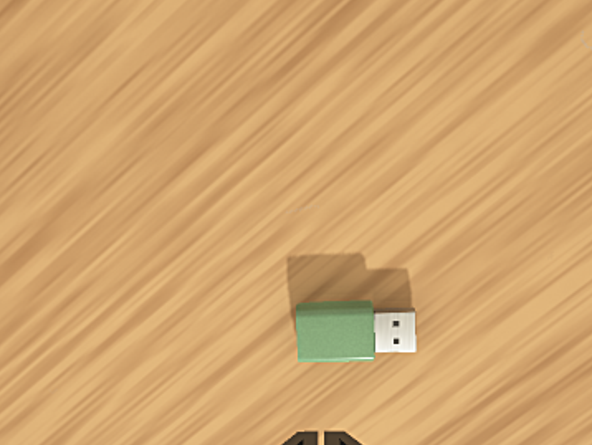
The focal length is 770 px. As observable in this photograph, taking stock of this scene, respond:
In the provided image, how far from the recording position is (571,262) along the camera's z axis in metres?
0.22

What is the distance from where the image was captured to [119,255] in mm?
225

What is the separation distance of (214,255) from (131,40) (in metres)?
0.06

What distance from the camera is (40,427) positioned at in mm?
238

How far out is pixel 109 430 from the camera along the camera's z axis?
23.7 cm

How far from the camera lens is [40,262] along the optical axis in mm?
226

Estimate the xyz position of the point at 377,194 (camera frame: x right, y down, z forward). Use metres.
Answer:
(0.023, -0.008, 0.217)

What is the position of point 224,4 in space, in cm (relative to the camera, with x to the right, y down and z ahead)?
(-1.9, -5.8, 20.8)

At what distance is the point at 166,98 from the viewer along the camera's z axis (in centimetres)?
21.4

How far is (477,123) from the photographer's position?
21.2cm

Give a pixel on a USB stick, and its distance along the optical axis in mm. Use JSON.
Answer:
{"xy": [353, 331], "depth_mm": 216}

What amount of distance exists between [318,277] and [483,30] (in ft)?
0.27

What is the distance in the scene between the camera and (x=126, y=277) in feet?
0.74
